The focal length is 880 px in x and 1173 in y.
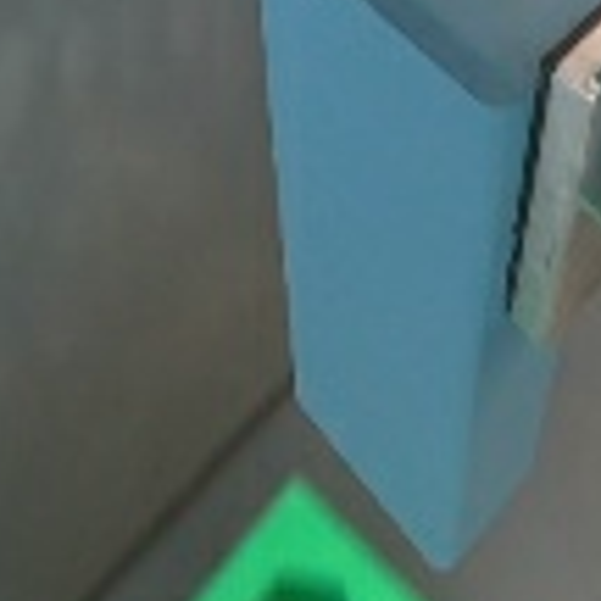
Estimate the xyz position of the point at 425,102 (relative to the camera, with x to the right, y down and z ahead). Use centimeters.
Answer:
(1.8, -2.1, 12.2)

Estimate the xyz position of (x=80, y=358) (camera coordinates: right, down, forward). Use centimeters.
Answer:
(-10.4, 2.1, 42.7)

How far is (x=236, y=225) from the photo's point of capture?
468 mm

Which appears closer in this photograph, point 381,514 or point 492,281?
point 492,281

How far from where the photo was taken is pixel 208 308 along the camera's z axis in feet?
1.508

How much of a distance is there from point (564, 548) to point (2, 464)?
0.886 feet

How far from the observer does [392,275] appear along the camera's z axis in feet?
0.500

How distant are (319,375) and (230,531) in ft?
0.847

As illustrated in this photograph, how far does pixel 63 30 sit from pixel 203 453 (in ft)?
0.559

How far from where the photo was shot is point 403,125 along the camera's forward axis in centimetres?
12.9

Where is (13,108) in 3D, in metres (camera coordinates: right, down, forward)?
(-0.131, -0.066, 0.416)

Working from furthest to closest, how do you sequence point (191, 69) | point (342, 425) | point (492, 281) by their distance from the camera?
point (191, 69) → point (342, 425) → point (492, 281)

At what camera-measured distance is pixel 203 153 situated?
0.460 meters

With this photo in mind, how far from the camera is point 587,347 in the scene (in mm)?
484

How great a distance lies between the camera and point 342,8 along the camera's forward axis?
0.128 metres

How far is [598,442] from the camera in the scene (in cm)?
45.2

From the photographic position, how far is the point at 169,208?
17.73 inches

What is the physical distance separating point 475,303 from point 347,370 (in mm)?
55

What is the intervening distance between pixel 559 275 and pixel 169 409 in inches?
13.47

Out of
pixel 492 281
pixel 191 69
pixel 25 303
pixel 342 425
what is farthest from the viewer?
pixel 191 69

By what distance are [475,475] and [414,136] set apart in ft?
0.215

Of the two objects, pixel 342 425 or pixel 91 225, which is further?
pixel 91 225

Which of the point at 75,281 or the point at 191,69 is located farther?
the point at 191,69
